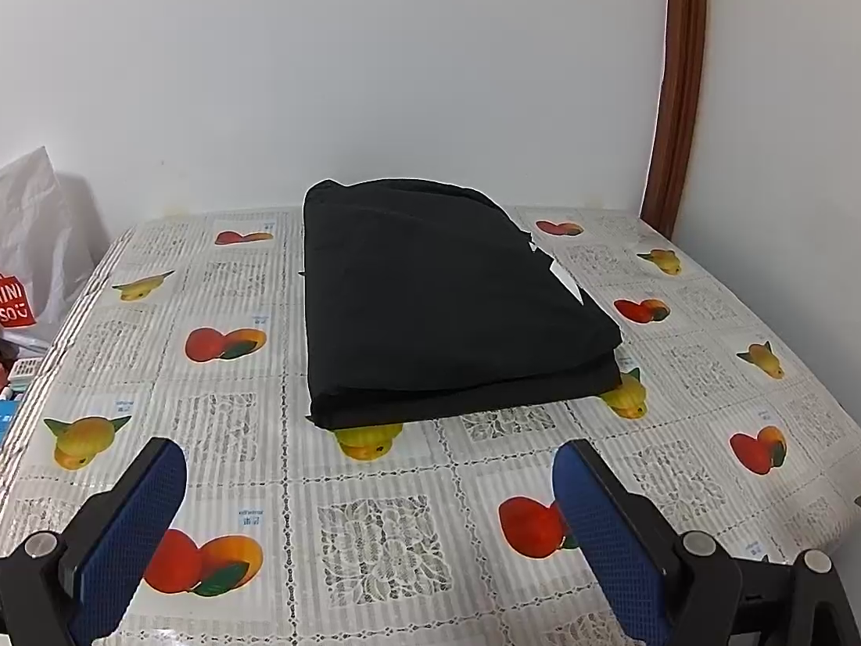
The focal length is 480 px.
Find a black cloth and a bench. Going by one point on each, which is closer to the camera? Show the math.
Black cloth: at (447, 298), depth ~ 43.0 cm
Bench: at (235, 556), depth ~ 27.9 cm
Comparison: 27.9 < 43.0
Answer: bench
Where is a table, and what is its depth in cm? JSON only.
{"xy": [377, 549], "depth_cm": 28.8}
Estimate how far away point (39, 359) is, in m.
0.66
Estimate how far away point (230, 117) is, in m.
0.67
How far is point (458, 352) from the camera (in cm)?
38.4
